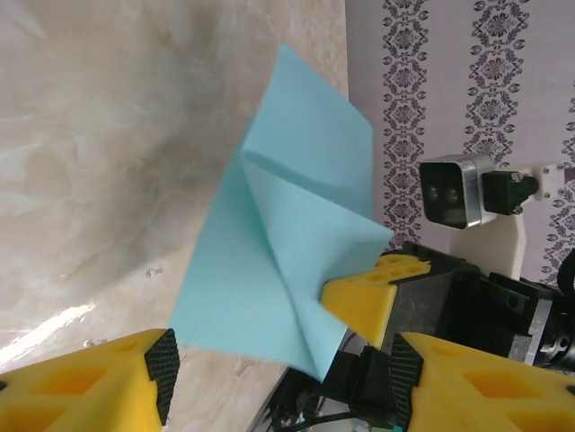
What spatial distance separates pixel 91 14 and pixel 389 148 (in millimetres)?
542

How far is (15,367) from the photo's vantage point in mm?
165

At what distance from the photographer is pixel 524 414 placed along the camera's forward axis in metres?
0.057

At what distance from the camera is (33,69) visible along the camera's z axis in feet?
0.532

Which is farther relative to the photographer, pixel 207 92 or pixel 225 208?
pixel 207 92

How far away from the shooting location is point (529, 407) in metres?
0.058

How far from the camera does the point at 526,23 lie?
49.5 cm

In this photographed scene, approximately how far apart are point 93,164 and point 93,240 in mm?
42

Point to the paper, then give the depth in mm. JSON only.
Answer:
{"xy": [287, 243], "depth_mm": 182}

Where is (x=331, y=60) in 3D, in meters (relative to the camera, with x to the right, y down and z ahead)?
(0.068, -0.218, 0.485)

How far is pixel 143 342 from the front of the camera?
81 mm

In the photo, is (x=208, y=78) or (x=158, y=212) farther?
(x=208, y=78)

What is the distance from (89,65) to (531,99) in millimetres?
590

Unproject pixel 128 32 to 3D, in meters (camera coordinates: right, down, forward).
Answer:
(-0.090, -0.108, 0.204)

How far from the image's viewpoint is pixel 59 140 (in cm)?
17.5

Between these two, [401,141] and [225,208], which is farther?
[401,141]

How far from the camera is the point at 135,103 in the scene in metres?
0.212

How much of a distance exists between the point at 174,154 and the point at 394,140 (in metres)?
0.484
